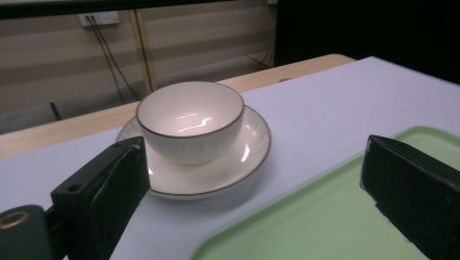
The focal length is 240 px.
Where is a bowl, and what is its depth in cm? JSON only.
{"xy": [189, 114], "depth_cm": 29.4}
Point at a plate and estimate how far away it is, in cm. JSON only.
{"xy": [181, 181], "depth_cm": 25.5}
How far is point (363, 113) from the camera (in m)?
0.38
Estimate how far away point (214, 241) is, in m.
0.20
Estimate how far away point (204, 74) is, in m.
1.76
